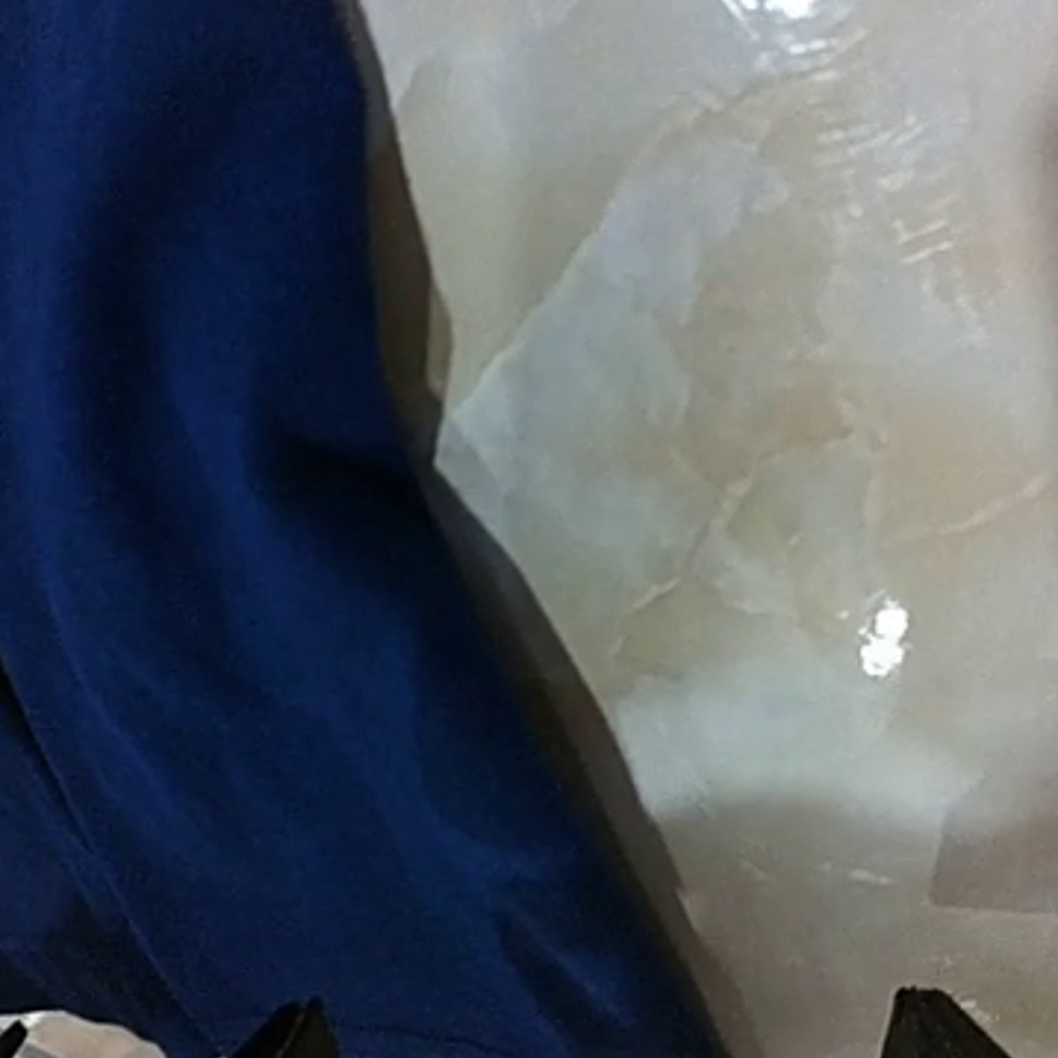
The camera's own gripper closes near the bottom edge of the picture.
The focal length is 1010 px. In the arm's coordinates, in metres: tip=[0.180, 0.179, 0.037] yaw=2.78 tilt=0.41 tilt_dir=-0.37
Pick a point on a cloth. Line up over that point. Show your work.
Cloth: pixel (16, 296)
Where the gripper would land: (706, 872)
Offset right in the image ≈ -0.096 m
Offset up in the image ≈ 0.070 m
Image right, in the arm's axes = (cos(yaw), sin(yaw)) = (cos(2.78), sin(2.78)) = (-0.935, 0.354)
Image up, in the arm's axes = (-sin(yaw), cos(yaw)) = (-0.354, -0.935)
Move = offset right × image right + offset up × image up = -0.096 × (-0.935, 0.354) + 0.070 × (-0.354, -0.935) = (0.065, -0.099) m
Goal = tip + move = (0.180, 0.179) + (0.065, -0.099) = (0.245, 0.080) m
Length of the move = √(0.065² + (-0.099)²) = 0.118 m
Lined up to begin with (within 0.02 m)? 0.118 ≥ 0.02, so no
